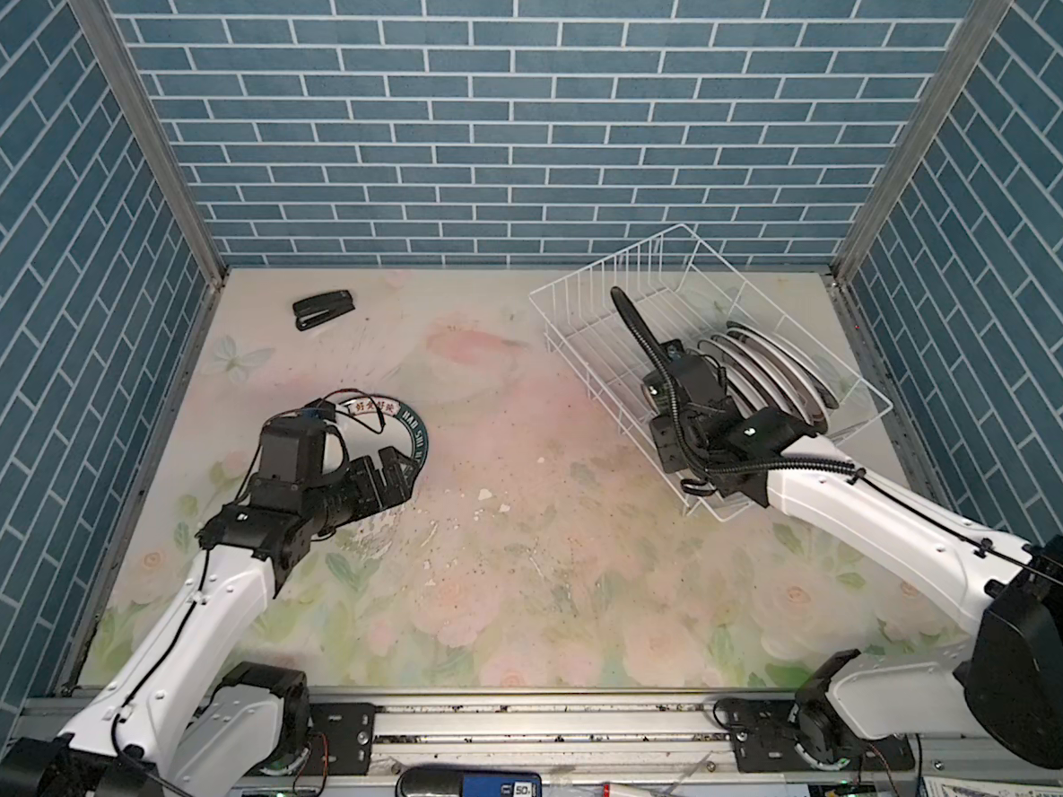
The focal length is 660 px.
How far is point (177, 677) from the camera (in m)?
0.46
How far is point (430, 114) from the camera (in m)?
1.03
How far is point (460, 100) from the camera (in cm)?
100.3
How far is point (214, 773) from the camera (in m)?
0.53
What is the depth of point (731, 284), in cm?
109.8
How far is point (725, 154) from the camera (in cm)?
108.0
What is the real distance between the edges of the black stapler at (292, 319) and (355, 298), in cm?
11.0
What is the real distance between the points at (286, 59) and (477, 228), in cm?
42.1
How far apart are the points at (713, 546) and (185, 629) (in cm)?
67.0
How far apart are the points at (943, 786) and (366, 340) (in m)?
0.95
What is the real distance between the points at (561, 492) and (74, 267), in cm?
72.6
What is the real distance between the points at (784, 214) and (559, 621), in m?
0.80
